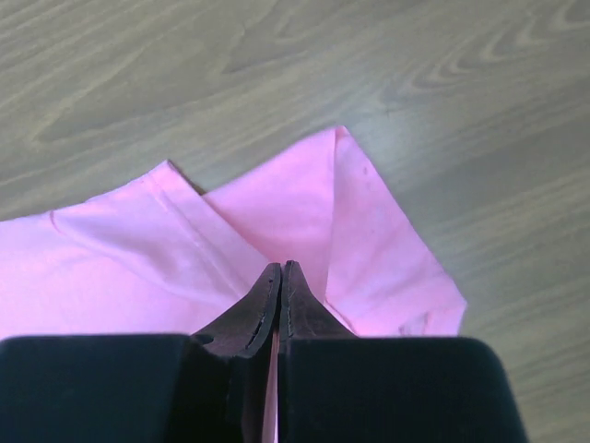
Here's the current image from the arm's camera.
Operator: Depth estimate for point (16,31), please.
A) 23.2 cm
B) 49.4 cm
Robot: A
Operator: Depth estimate for point (562,364), please.
A) 24.1 cm
B) 11.8 cm
Robot: A
Operator: Depth estimate for point (397,34), please.
A) 15.6 cm
B) 22.3 cm
Robot: B
